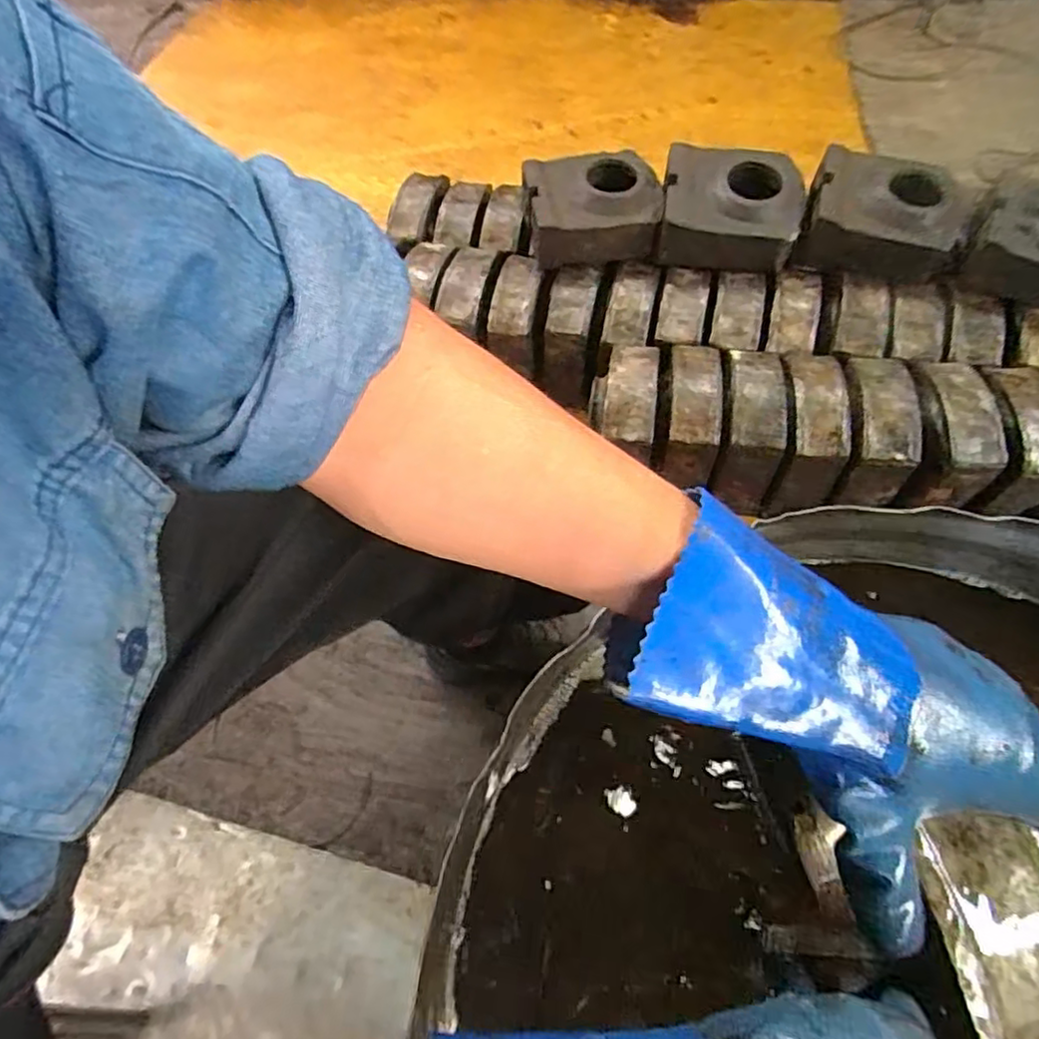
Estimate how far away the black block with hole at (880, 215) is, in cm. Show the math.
Opposite edges: (808, 205), (964, 236)
Real size ≈ 21.4 cm
Size in pixels = sqrt((964 - 808)^2 + (236 - 205)^2) = 159 px
Focal length ≈ 650 px
Depth = focal length * real size / size in pixels = 650 * 21.4 / 159 = 87.5 cm
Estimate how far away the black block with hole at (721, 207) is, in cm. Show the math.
Opposite edges: (664, 207), (804, 207)
Real size ≈ 19.6 cm
Size in pixels = 804 - 664 = 140 px
Depth = focal length * real size / size in pixels = 650 * 19.6 / 140 = 91.0 cm
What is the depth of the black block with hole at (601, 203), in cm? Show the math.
Opposite edges: (527, 210), (662, 210)
Real size ≈ 19.5 cm
Size in pixels = 662 - 527 = 135 px
Depth = focal length * real size / size in pixels = 650 * 19.5 / 135 = 93.9 cm
